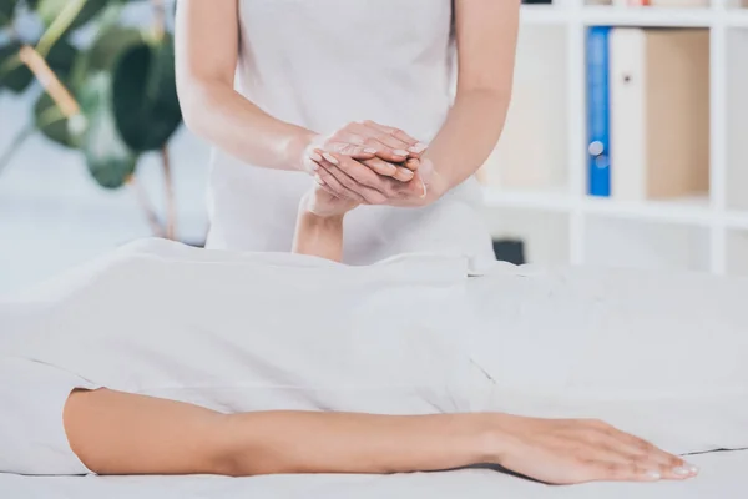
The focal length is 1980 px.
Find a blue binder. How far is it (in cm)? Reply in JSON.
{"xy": [599, 112], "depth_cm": 369.9}
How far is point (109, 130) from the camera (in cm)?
418.2
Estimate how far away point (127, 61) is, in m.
4.113
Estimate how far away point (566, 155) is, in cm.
389.4
